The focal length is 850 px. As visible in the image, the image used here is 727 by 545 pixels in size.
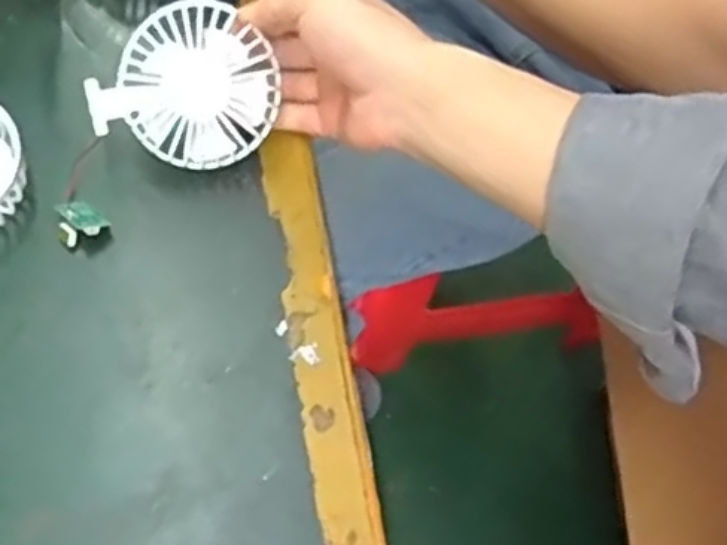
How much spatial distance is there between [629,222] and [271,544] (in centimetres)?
21.8

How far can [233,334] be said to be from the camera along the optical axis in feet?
1.464

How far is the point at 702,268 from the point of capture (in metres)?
0.358

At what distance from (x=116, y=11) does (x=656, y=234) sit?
356 mm

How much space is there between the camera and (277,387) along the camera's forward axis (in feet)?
1.429

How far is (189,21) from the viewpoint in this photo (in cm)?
45.7

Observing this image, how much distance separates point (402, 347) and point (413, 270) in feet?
1.358

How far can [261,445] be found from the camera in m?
0.420

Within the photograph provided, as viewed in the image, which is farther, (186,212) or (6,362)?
(186,212)

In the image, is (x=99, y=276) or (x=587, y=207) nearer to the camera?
(x=587, y=207)

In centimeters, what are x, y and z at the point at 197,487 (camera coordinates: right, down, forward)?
(-8.3, 10.7, 40.8)

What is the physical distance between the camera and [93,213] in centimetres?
46.2

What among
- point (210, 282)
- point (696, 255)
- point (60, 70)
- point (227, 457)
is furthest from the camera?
point (60, 70)

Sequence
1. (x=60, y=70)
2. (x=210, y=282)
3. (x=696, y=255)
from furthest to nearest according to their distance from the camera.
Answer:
(x=60, y=70), (x=210, y=282), (x=696, y=255)

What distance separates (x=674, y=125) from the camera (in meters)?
0.371

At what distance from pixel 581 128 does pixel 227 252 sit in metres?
0.196

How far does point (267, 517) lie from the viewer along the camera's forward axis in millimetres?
406

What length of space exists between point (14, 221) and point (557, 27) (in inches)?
12.29

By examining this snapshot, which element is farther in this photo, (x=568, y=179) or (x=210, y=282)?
(x=210, y=282)

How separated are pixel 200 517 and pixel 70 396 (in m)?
0.091

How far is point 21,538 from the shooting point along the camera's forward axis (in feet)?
1.273

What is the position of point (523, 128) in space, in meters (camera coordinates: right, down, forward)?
(0.070, -0.063, 0.395)

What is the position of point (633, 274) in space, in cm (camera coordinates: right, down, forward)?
(11.3, 0.2, 37.3)
